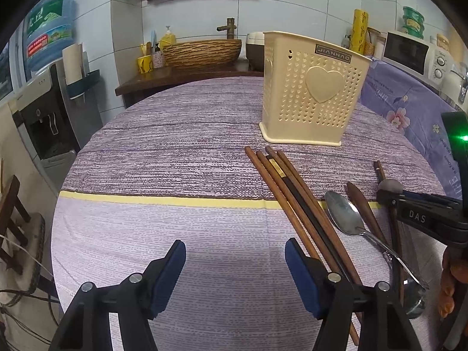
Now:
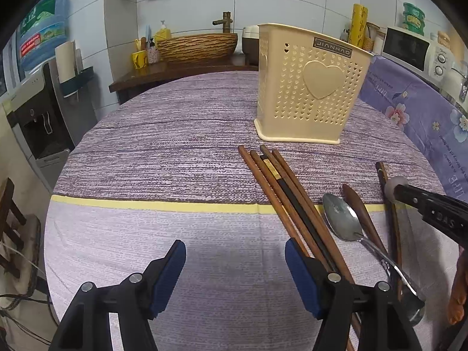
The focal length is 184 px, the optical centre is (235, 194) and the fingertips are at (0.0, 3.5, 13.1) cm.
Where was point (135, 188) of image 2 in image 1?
[145, 184]
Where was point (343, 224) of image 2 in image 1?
[346, 219]
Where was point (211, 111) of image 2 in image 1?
[218, 115]
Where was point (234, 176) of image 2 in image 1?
[241, 175]
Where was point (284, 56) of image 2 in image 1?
[288, 62]
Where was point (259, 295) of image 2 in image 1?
[267, 284]
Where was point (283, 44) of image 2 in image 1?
[287, 51]
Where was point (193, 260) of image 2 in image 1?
[203, 251]
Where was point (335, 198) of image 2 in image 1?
[337, 195]
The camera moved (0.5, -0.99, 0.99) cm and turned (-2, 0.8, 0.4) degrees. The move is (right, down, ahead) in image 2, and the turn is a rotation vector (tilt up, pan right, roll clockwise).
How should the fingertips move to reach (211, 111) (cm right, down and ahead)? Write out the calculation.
Same point in image 1: (218, 115)
Lens distortion: small
Without the rotation = (218, 115) rotated by (2, -0.8, -0.4) degrees = (215, 107)
Parallax in x = 215 - 211 = 4 px, too small to triangulate
Estimated depth ≈ 28.9 cm
Right of the camera ≈ -4.1 cm
Down from the camera ≈ -14.1 cm
From the fingertips = (right, down, depth) - fingertips = (-4.1, -14.1, 28.9) - (0.0, 3.5, 13.1) = (-4.1, -17.6, 15.8) cm
Between the fingers? no
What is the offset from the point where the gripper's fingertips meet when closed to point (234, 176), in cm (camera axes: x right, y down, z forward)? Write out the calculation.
Same point in image 1: (241, 175)
Lens distortion: small
Without the rotation = (241, 175) rotated by (2, -0.8, -0.4) degrees = (238, 168)
Parallax in y = 168 - 176 = -8 px, too small to triangulate
Estimated depth ≈ 19.2 cm
Right of the camera = (x - centre x) × depth / focal length = (234 - 235) × 19.2 / 184 = -0.1 cm
Down from the camera = (y - centre y) × depth / focal length = (176 - 194) × 19.2 / 184 = -1.9 cm
From the fingertips = (right, down, depth) - fingertips = (-0.1, -1.9, 19.2) - (0.0, 3.5, 13.1) = (-0.1, -5.4, 6.1) cm
Between the fingers? no
